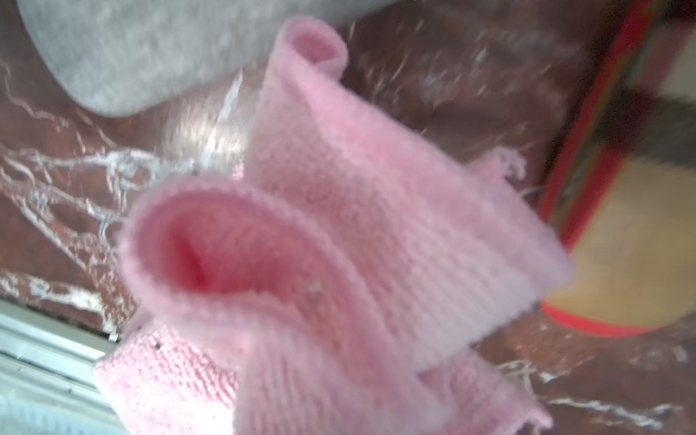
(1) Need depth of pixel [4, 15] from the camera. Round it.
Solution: I'd estimate 5 inches.
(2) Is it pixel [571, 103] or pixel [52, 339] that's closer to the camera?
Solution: Going with pixel [571, 103].
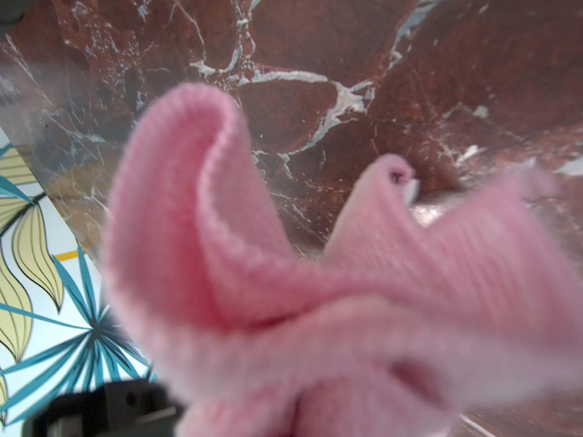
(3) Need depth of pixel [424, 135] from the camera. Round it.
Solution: I'd estimate 4 inches.
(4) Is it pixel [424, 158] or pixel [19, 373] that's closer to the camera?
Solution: Going with pixel [424, 158].
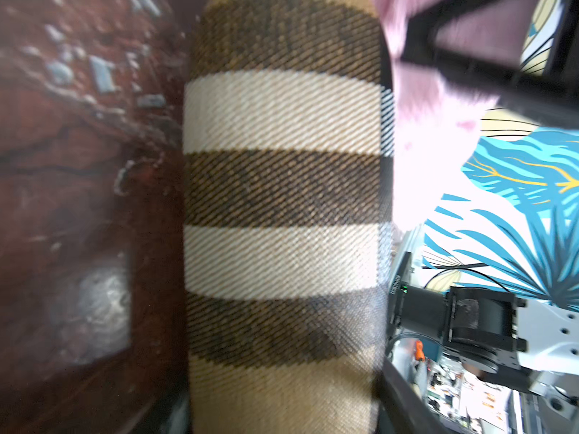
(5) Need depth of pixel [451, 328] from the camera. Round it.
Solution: I'd estimate 14 inches.
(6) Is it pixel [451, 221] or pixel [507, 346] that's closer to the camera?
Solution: Going with pixel [507, 346].
